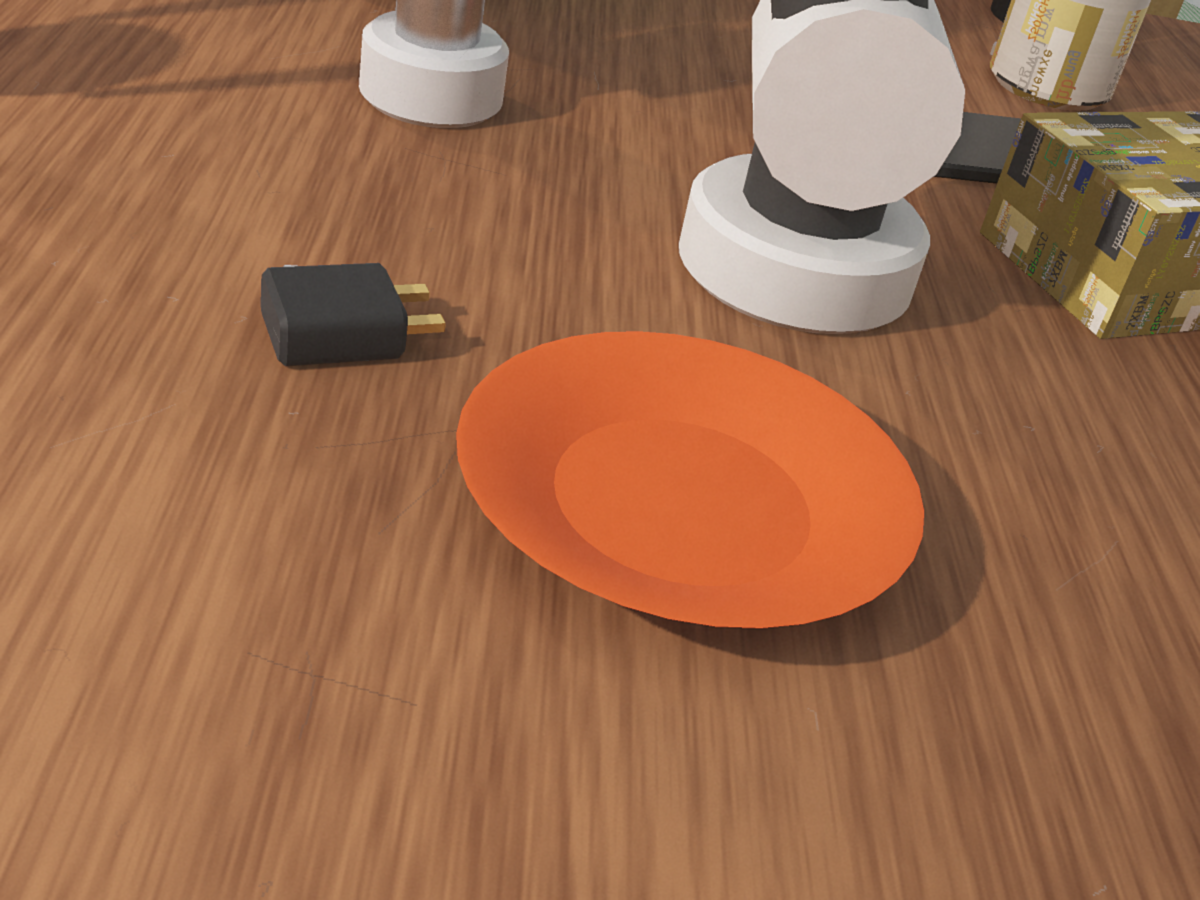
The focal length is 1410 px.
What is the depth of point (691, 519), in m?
0.473
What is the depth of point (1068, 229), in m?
0.642
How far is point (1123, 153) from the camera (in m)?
0.640
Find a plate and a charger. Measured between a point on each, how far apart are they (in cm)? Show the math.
Plate: pixel (690, 479), depth: about 49.0 cm
Charger: pixel (340, 313), depth: about 50.6 cm
Offset across the image: about 13.8 cm
Depth offset = 50.6 - 49.0 = 1.6 cm
Total distance = sqrt(offset across the image^2 + depth offset^2) = sqrt(13.8^2 + 1.6^2) = 13.9 cm
